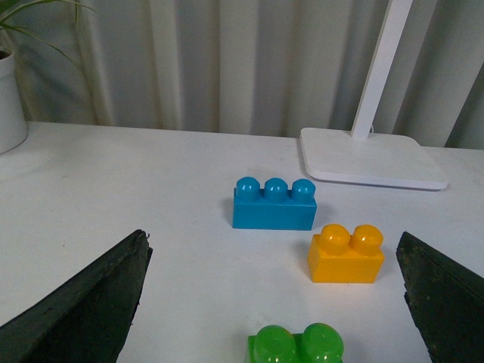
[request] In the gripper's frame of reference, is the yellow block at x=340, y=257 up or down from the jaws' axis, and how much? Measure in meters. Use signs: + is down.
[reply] +0.133
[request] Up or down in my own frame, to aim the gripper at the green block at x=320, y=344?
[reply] down
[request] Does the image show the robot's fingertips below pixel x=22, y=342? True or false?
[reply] False.
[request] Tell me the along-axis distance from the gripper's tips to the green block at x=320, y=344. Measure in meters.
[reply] 0.038
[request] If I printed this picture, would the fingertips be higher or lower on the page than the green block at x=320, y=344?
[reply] Higher.
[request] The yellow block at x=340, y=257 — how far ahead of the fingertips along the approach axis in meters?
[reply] 0.132
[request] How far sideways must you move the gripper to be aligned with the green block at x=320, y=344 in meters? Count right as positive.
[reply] +0.041
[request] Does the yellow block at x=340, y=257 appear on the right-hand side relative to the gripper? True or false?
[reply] True.
